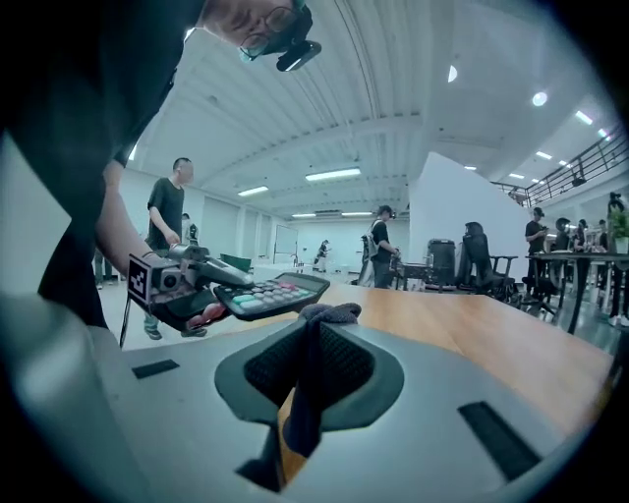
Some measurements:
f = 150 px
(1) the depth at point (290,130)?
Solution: About 7 feet
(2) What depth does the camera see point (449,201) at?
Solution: About 8 feet
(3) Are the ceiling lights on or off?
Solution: On
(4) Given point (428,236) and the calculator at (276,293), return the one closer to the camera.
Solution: The calculator at (276,293)
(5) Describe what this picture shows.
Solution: In a large bright room with several people in the background, a person leans over a wooden table holding a calculator with a hand-worn gripper device, while the camera's own gripper holds a dark cloth.
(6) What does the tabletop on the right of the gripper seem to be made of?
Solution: Light brown wood
